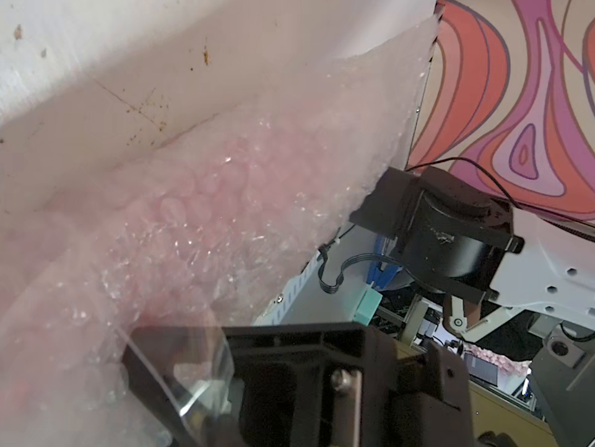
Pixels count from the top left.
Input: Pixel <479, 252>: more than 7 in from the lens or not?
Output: Yes
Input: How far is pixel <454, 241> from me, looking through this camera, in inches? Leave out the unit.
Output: 14.8
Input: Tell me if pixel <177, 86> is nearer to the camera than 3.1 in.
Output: No
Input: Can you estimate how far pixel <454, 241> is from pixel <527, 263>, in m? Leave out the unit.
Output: 0.050
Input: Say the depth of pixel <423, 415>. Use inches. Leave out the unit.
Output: 5.5
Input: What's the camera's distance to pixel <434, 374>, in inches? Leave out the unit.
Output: 6.0
